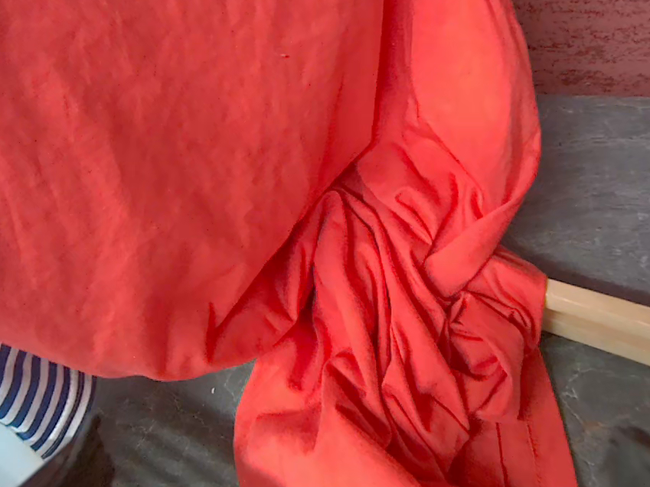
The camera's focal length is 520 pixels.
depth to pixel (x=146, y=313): 269 mm.
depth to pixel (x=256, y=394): 365 mm.
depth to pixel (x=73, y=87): 208 mm.
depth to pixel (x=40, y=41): 194 mm.
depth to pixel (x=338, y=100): 300 mm.
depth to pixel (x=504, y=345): 305 mm.
